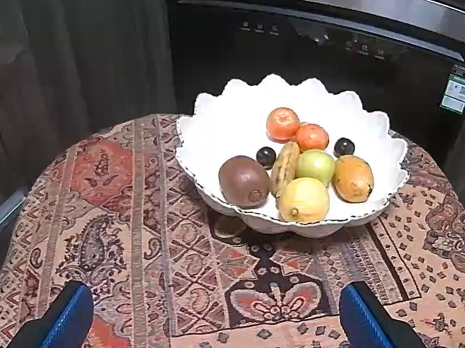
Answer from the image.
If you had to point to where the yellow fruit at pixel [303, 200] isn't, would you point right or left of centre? Left
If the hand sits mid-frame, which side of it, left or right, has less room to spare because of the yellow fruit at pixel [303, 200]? Right
